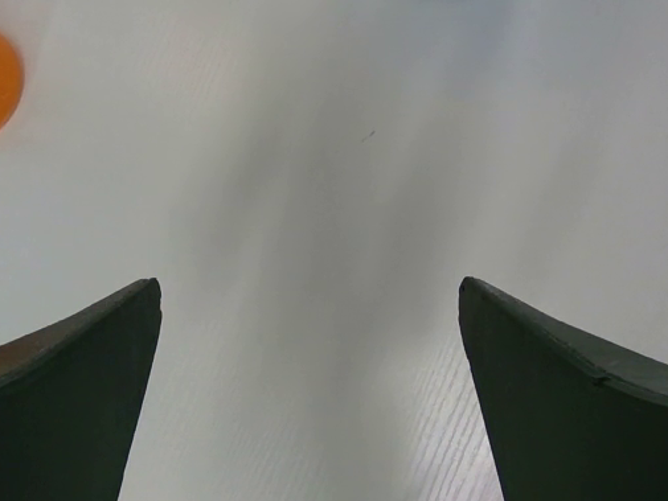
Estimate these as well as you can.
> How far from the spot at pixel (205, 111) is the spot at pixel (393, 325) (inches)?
7.1 in
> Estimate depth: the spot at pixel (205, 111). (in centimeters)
33.2 cm
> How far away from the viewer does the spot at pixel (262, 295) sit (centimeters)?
31.9 cm
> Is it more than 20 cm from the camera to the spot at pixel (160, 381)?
yes
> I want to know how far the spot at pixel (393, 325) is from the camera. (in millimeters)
307 mm
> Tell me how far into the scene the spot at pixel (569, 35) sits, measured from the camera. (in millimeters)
305 mm
